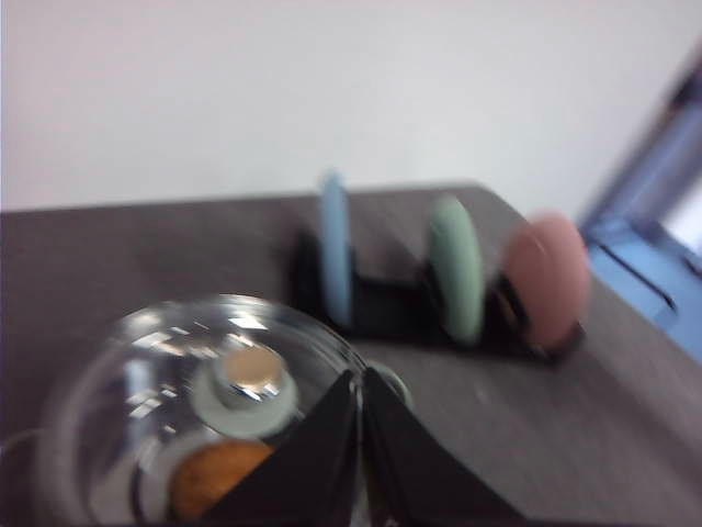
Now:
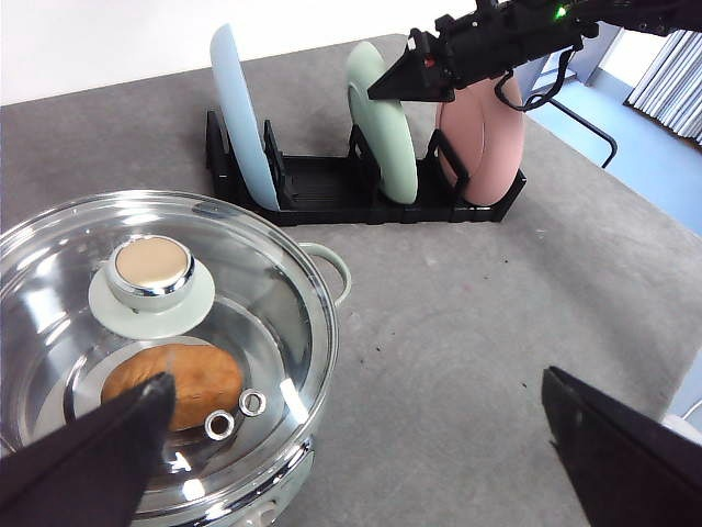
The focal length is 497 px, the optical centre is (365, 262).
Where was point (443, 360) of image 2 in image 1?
hidden
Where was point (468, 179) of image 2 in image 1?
[527, 323]
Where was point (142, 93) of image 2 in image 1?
[244, 208]
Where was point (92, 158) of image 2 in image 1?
[195, 258]
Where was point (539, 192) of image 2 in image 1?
[595, 345]
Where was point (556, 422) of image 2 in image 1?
on the gripper
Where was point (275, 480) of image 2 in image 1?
out of view
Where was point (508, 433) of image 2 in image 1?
out of view
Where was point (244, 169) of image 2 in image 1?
[325, 287]
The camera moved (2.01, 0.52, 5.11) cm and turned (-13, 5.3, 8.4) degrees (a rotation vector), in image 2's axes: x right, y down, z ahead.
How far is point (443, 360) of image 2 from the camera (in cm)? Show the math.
Same point in image 1: hidden, so can't triangulate
Depth by eye: about 53.7 cm
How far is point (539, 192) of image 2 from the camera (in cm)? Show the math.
Same point in image 1: (595, 345)
Lens distortion: small
Corrected for the turn = (595, 345) rotated by (13, -5.3, -8.4) degrees = (542, 201)
Shift in y = 201 - 192 = 9 px, too small to triangulate
Depth by eye: about 81.1 cm
